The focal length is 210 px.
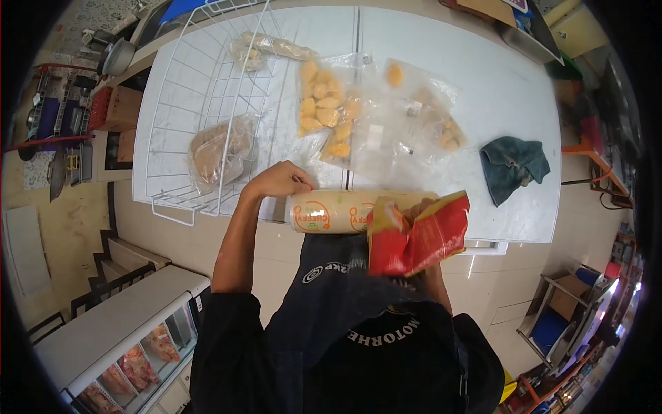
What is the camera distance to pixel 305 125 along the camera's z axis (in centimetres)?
46.3

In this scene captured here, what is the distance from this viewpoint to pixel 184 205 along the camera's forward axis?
0.357 m

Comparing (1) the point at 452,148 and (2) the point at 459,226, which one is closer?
(2) the point at 459,226

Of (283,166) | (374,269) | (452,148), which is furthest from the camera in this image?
(452,148)

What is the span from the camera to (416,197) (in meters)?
0.422

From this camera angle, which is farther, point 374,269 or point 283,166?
point 283,166

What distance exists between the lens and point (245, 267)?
0.358m

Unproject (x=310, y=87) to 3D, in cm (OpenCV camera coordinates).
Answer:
(-3.6, -27.3, 44.0)

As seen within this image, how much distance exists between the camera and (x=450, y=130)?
430 mm

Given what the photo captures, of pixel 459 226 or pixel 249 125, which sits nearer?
pixel 459 226

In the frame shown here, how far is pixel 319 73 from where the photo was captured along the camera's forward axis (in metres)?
0.436

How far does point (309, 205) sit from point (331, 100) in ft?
0.789

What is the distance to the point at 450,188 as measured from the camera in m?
0.475

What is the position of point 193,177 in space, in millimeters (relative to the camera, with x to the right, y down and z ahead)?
(-311, -65, 428)

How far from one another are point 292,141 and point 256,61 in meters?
0.241

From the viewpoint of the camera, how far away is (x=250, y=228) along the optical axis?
36.6 cm

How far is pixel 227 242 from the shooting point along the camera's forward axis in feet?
1.141

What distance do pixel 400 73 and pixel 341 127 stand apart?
209 millimetres

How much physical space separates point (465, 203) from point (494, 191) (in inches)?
11.86

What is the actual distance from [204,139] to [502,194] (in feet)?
2.578

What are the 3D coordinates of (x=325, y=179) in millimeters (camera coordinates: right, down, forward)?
(-3, -62, 504)

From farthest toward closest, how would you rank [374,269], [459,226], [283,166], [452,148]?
[452,148] → [283,166] → [459,226] → [374,269]

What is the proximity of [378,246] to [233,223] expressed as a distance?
0.249 meters
